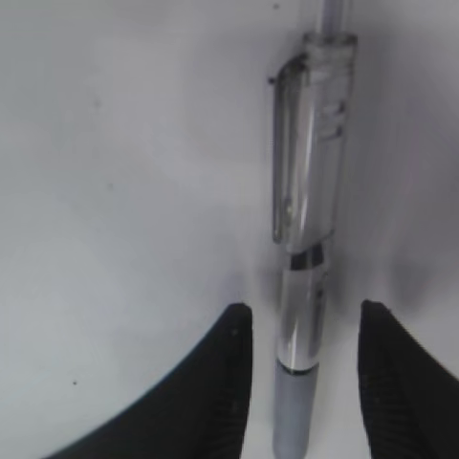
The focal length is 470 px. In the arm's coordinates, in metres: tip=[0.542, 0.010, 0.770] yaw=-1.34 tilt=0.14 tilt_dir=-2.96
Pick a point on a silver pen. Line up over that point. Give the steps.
Silver pen: pixel (314, 80)
Spot straight below the gripper: (305, 338)
Gap right in the image ≈ 0.001 m
Gap up in the image ≈ 0.065 m
Image right, in the arm's axes = (cos(yaw), sin(yaw)) = (cos(-1.34), sin(-1.34)) = (0.229, -0.973)
Image up, in the arm's axes = (-sin(yaw), cos(yaw)) = (0.973, 0.229)
Move = gap right * image right + gap up * image up = 0.001 * (0.229, -0.973) + 0.065 * (0.973, 0.229) = (0.063, 0.014) m
Goal = tip + move = (0.542, 0.010) + (0.063, 0.014) = (0.605, 0.024) m
Length of the move = sqrt(0.063^2 + 0.014^2) = 0.065 m
Already lined up (within 0.02 m)? 0.065 >= 0.02, so no
